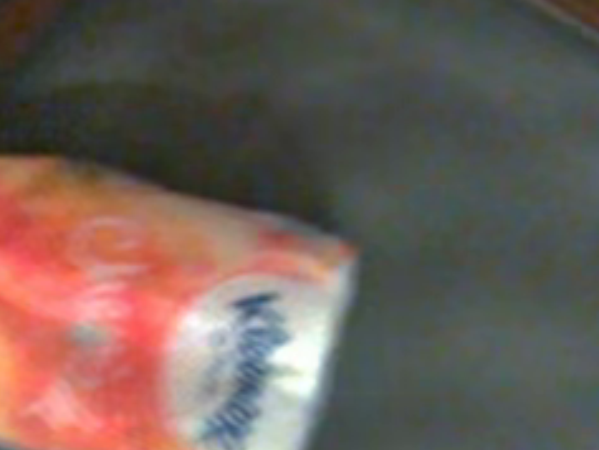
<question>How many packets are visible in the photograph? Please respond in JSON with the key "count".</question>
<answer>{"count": 1}</answer>
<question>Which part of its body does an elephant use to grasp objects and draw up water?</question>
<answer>Its trunk</answer>
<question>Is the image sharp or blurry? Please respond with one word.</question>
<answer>Blurry</answer>
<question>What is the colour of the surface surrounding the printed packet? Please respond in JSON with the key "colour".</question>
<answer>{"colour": "dark grey"}</answer>
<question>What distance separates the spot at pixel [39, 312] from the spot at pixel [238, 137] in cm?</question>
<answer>5.3 centimeters.</answer>
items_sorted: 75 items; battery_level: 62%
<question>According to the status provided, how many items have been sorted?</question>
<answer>75 items</answer>
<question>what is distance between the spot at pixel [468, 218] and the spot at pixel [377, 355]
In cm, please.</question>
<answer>3.1 centimeters.</answer>
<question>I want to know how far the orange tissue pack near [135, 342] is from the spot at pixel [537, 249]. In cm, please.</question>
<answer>7.6 centimeters.</answer>
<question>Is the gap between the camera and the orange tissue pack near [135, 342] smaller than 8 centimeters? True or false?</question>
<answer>False.</answer>
